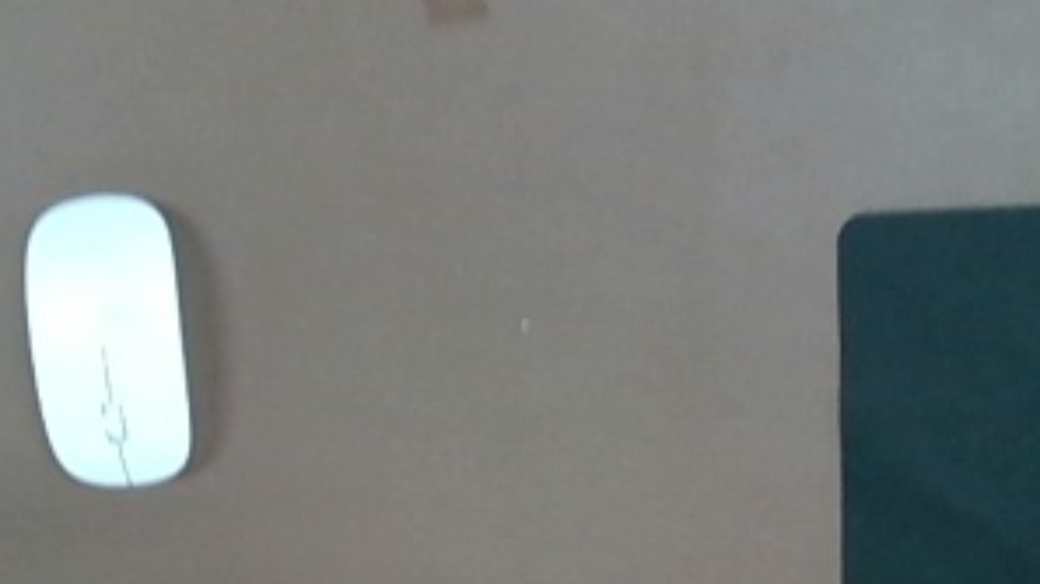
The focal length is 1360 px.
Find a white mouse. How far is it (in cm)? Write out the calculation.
Pixel: (99, 253)
Opposite edges: (93, 198), (121, 487)
Span in pixels = √((121 - 93)² + (487 - 198)²) = 290 px
Physical span ≈ 11.2 cm
Distance = focal length · physical span / span in pixels = 1360 · 11.2 / 290 = 52.5 cm
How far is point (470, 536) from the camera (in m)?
0.547
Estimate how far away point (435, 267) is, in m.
0.527
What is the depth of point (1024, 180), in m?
0.521
